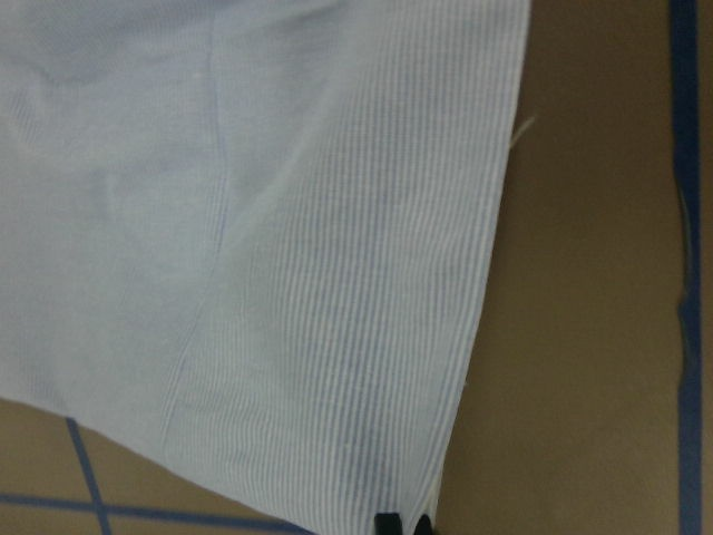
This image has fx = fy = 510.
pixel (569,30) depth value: 201 millimeters
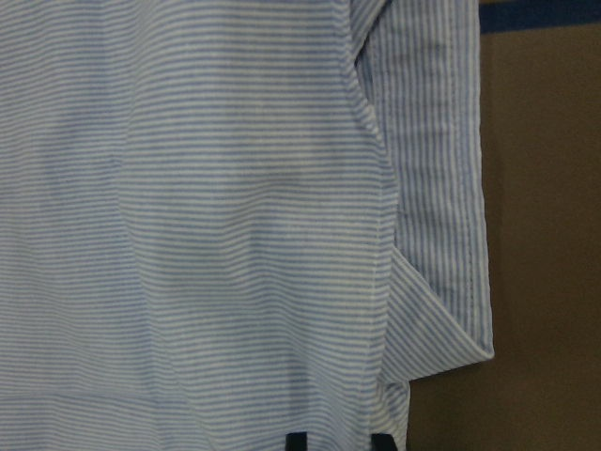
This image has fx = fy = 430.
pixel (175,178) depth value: 153 millimeters
